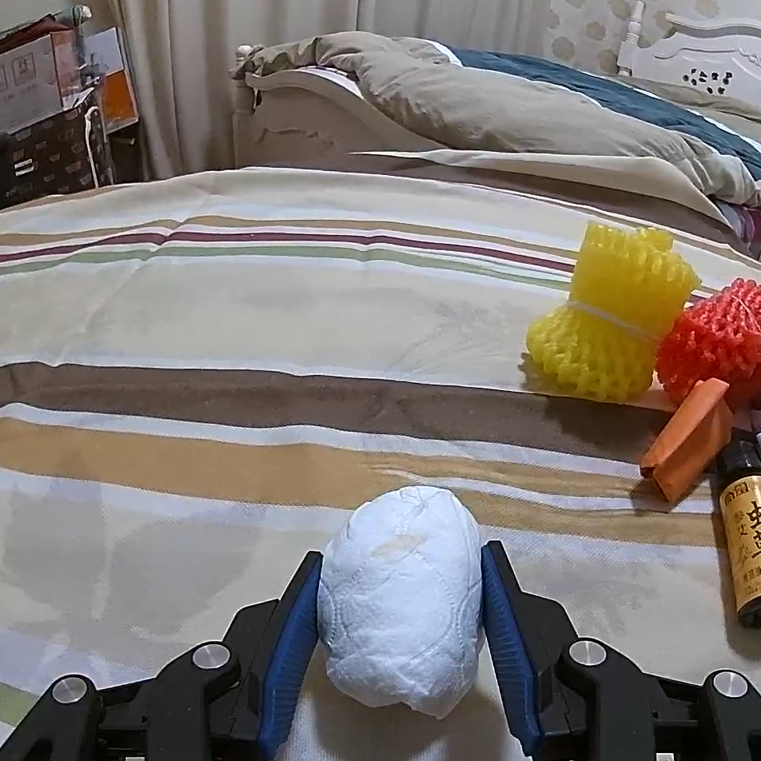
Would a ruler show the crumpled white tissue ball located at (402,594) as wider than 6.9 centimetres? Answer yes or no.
No.
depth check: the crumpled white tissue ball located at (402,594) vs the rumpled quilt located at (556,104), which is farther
rumpled quilt
